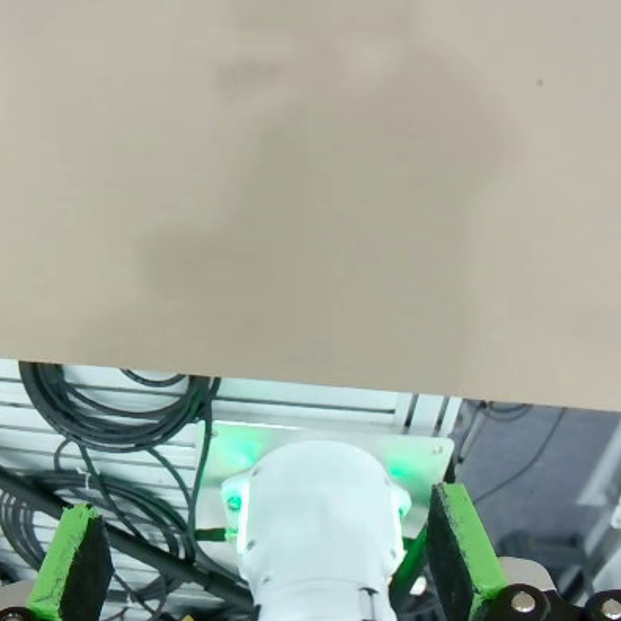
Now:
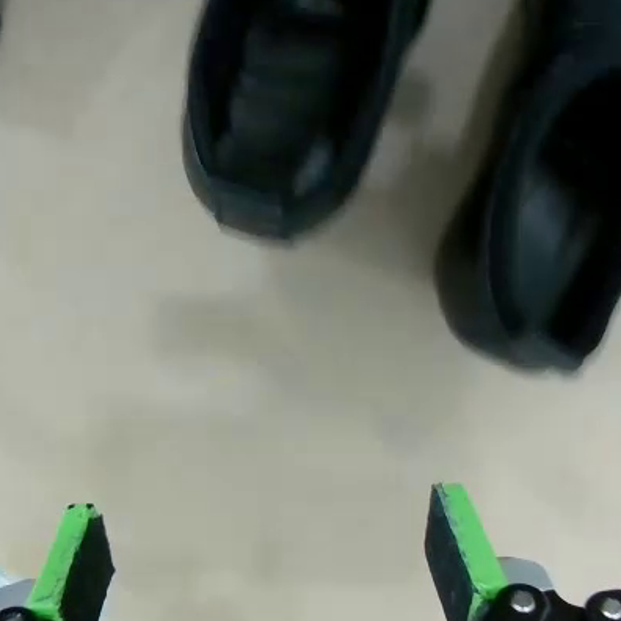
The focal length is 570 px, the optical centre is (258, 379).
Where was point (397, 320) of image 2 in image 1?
out of view
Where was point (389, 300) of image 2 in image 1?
out of view
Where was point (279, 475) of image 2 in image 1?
out of view
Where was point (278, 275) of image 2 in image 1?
out of view
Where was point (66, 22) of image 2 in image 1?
out of view
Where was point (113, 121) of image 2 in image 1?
out of view
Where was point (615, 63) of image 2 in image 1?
out of view
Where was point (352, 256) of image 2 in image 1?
out of view
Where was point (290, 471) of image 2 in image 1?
out of view
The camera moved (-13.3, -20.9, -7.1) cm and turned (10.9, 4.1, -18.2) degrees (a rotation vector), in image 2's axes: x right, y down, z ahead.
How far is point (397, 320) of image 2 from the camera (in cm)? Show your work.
Same point in image 1: out of view, so can't triangulate
Depth by eye ≈ 27.4 cm
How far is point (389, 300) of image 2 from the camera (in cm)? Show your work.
Same point in image 1: out of view, so can't triangulate
Depth by eye ≈ 27.1 cm
